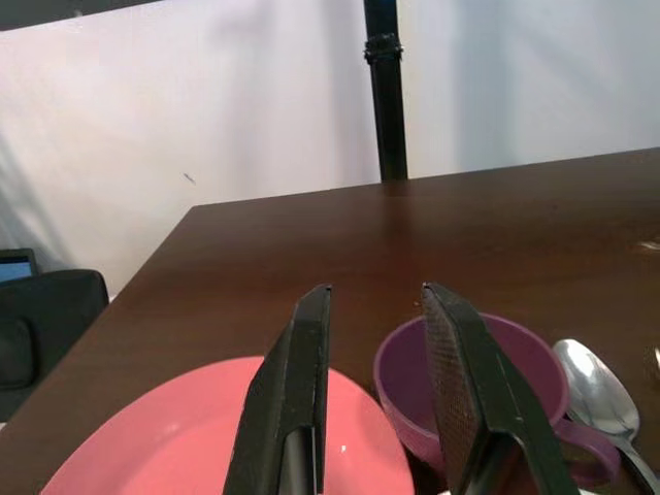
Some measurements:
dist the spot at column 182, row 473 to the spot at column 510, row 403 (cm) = 24.0
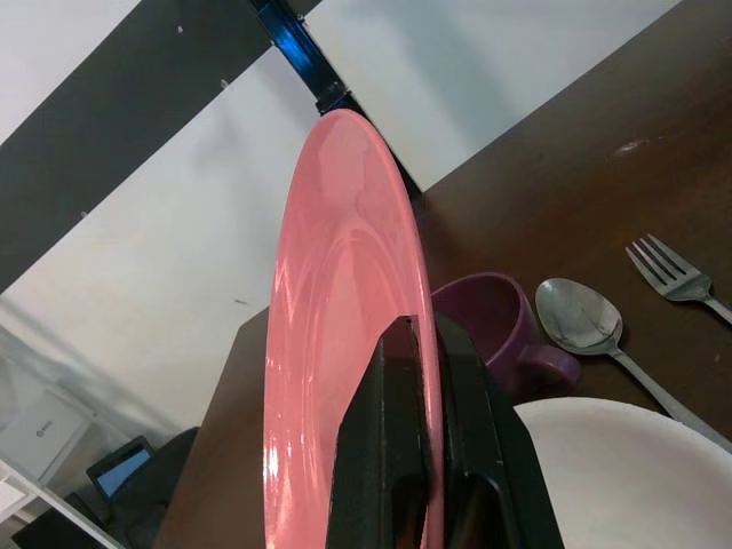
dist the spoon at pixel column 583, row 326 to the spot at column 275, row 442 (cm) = 18.1
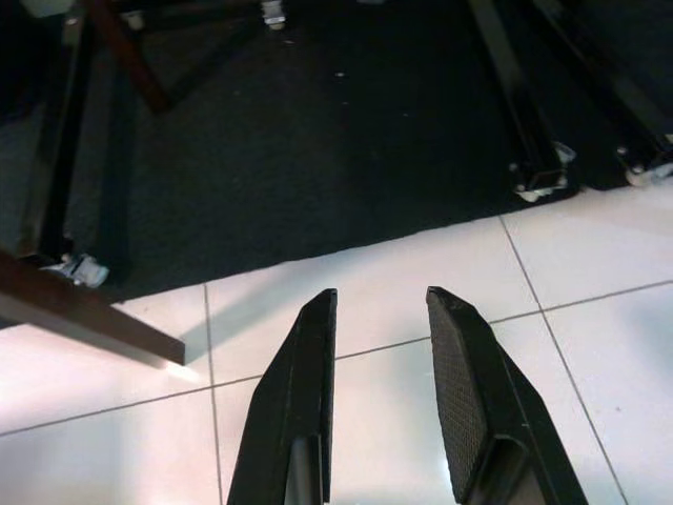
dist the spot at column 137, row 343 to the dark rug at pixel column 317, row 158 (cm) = 45.1
